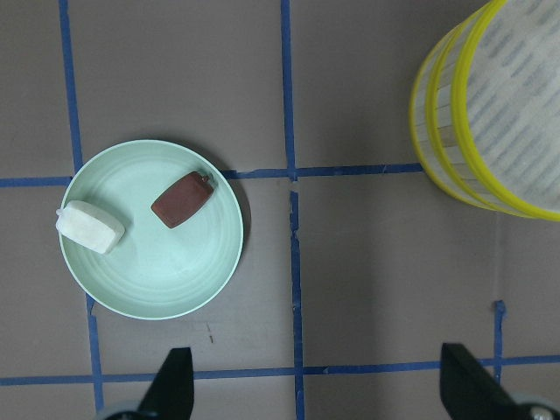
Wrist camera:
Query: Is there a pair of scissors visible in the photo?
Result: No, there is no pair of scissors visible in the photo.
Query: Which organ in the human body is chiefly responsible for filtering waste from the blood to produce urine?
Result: The kidney
Query: The plate @ <200, 271> is how far from the camera? (in centimetres)
Result: 46.9
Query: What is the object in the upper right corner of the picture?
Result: It is a round, whitish object with yellow rims, which resembles a drum or a basket.
Query: how far is pixel <149, 280> from pixel <504, 24> in real life
(in centimetres)
Result: 44.3
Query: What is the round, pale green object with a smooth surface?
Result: It is a plate.
Query: I'm trying to figure out if pixel <480, 36> or pixel <244, 28> is closer to the camera. Which?
Result: pixel <480, 36>
Query: Can you see whether pixel <504, 24> or pixel <210, 180> is farther from the camera?
Result: pixel <210, 180>
